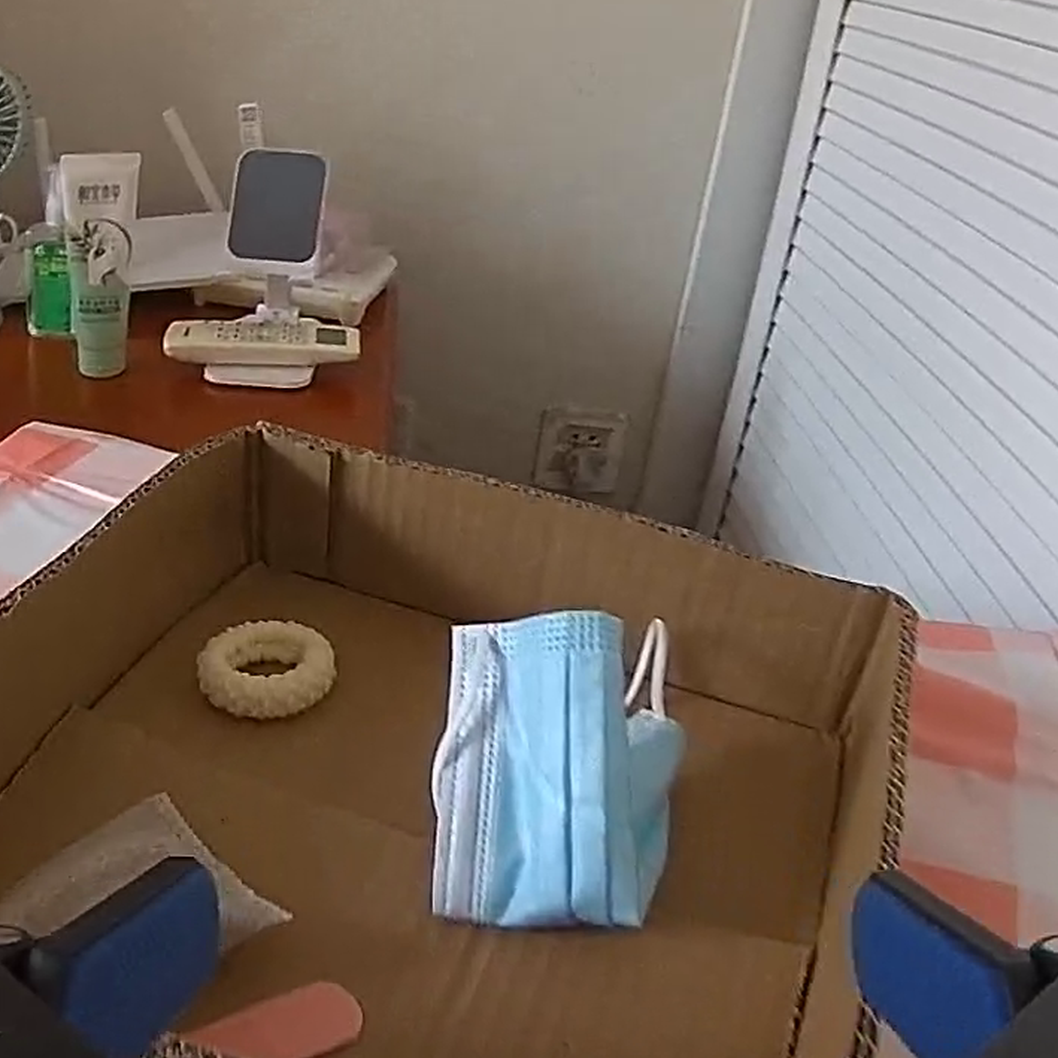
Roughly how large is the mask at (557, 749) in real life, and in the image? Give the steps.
True size ≈ 8.5 cm
Endpoints: (557, 612), (557, 927)
Size in the image = 927 - 612 = 315 px
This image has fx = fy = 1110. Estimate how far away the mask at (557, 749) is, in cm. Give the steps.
Depth = focal length × true size / size in the image = 1110 × 8.5 / 315 = 30.0 cm
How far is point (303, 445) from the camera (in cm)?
40.3
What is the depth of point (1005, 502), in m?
0.594
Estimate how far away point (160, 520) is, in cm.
36.7
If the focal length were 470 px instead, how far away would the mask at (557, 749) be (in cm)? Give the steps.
Depth = focal length × true size / size in the image = 470 × 8.5 / 315 = 12.7 cm
